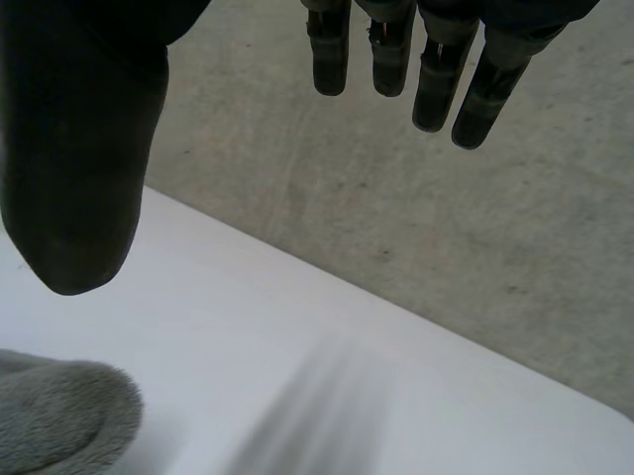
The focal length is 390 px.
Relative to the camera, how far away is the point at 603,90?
1.676ft

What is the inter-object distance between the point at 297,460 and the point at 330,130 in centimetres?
48.2

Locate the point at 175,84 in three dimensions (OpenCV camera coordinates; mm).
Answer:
(-259, -282, 730)

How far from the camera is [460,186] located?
0.597m

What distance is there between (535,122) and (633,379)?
406 millimetres

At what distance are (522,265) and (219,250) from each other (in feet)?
1.561

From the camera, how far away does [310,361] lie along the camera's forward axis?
47.5 centimetres

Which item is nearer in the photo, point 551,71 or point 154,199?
point 551,71

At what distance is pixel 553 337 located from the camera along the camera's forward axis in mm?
596

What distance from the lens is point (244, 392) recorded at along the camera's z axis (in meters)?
0.402

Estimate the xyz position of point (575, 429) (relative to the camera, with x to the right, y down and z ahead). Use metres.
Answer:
(0.349, 0.262, 0.516)

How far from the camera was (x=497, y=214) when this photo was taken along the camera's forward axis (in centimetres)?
58.7

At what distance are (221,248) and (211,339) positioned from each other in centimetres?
22.7

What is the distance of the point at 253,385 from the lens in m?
0.414

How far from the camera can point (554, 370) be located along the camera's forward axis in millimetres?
606

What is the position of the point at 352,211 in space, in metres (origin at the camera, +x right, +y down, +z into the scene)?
(0.065, -0.039, 0.665)

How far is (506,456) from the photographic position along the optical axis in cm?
44.6

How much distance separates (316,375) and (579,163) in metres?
0.458

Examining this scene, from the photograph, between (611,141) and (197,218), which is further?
(197,218)

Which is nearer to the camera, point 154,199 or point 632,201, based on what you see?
point 632,201

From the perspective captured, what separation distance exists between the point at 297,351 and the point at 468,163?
0.371 m
